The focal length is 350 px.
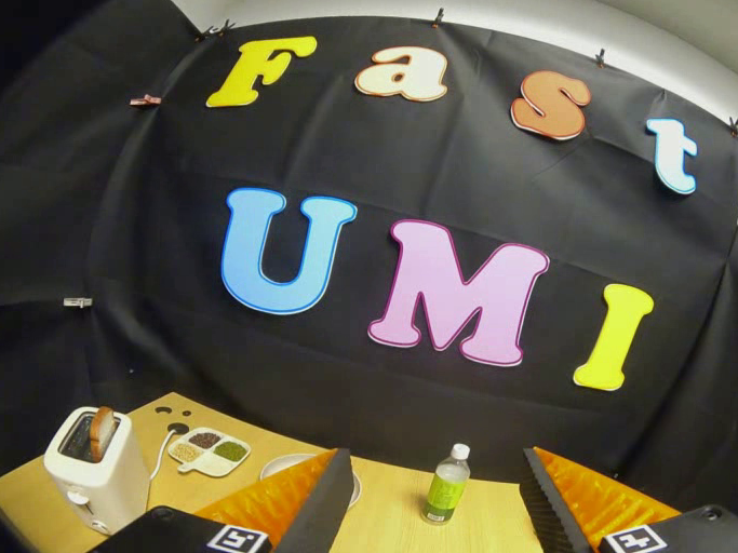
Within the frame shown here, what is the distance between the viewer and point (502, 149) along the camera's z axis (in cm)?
73.7

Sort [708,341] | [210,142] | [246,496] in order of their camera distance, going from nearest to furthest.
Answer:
[246,496] < [708,341] < [210,142]

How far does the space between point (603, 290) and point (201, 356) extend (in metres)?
1.048

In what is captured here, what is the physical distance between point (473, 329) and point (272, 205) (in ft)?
1.885

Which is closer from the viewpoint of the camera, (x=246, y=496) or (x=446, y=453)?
(x=246, y=496)

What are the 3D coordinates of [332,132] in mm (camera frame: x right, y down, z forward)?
(-106, -403, 802)

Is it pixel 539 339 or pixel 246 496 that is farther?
pixel 539 339

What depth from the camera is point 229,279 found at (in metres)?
0.851

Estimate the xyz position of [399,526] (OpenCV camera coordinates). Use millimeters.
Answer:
(26, 520, 495)

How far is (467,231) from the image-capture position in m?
0.744

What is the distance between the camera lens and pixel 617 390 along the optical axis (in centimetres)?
66.8

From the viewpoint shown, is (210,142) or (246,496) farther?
(210,142)

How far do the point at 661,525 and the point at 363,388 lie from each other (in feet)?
2.557

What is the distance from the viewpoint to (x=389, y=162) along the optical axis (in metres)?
0.777

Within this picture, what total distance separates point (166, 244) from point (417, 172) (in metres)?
0.714

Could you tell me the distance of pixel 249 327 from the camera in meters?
0.846

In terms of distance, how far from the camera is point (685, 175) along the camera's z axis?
24.97 inches

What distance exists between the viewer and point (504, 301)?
28.41 inches

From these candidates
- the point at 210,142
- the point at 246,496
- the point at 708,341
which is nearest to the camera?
the point at 246,496

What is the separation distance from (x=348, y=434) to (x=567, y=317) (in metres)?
0.620

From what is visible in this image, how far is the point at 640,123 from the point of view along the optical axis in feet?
2.212

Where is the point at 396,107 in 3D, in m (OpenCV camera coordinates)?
(0.041, -0.476, 0.778)

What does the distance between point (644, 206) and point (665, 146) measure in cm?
25.0
